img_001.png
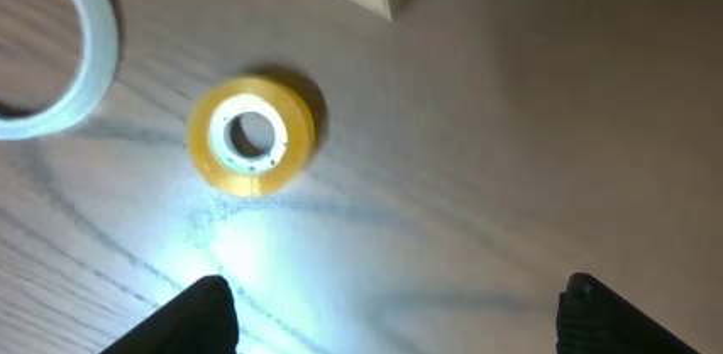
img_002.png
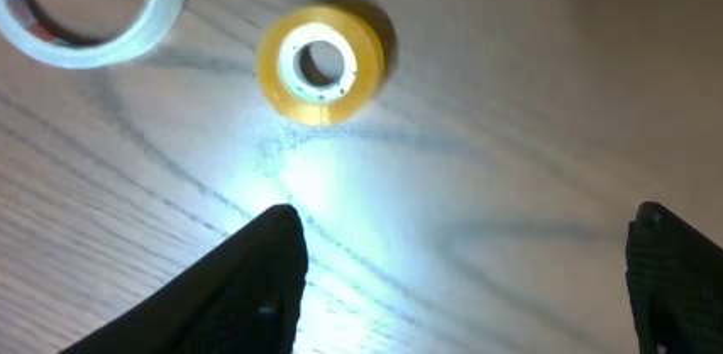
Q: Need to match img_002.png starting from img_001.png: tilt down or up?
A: down
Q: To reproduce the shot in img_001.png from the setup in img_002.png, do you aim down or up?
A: up
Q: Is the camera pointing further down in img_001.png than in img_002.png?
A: no
